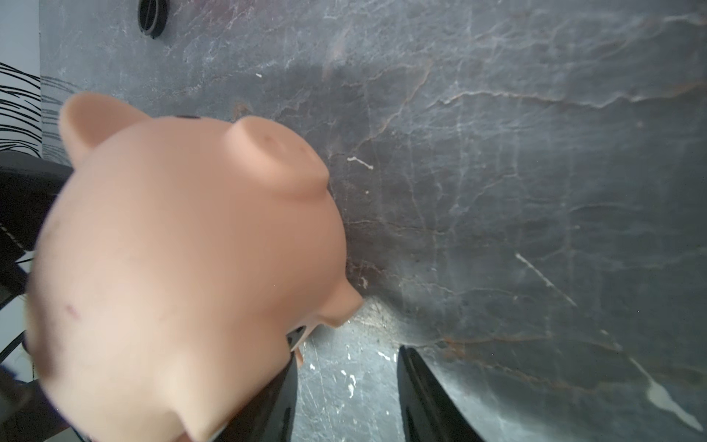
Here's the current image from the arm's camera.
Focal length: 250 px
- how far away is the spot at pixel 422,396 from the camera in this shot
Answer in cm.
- 7.1 cm.
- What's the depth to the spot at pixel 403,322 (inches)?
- 4.7 in.
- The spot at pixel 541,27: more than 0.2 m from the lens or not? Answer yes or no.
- No.
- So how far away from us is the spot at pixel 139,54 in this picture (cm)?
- 23.2 cm.
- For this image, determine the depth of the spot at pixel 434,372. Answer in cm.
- 11.3 cm.
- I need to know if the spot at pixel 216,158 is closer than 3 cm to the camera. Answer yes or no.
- No.
